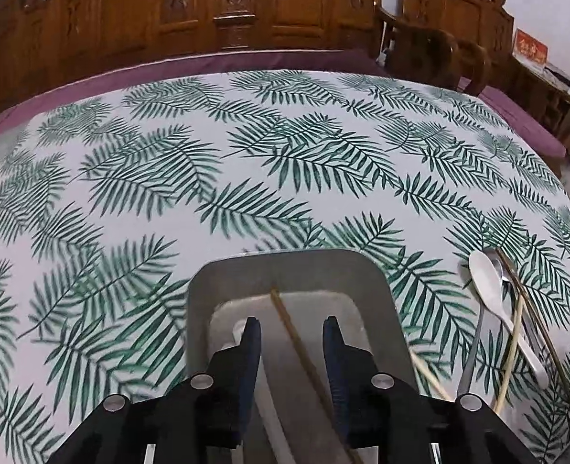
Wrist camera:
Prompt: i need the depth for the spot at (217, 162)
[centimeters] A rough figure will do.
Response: Around 33 cm.

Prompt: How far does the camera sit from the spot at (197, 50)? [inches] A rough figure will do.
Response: That's 38 in.

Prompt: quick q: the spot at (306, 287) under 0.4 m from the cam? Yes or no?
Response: yes

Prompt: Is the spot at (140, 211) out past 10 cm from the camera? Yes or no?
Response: yes

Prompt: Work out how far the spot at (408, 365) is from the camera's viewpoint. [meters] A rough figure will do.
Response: Around 0.14 m.

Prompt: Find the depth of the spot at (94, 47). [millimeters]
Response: Depth: 860 mm.

